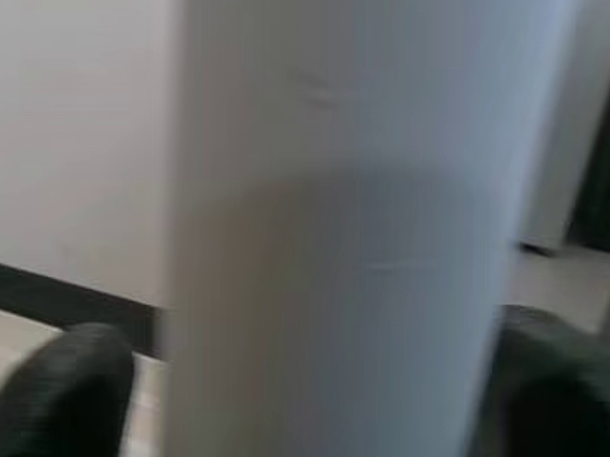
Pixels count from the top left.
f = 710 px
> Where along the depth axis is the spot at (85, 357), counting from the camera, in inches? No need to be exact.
~3 inches.
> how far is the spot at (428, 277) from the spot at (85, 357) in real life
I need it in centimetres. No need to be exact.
~4 centimetres.
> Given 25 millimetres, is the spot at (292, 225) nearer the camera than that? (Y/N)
N.
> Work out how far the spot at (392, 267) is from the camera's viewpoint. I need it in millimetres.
~63 millimetres.
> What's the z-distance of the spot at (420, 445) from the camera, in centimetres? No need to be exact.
~7 centimetres.
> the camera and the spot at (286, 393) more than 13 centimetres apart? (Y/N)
N.
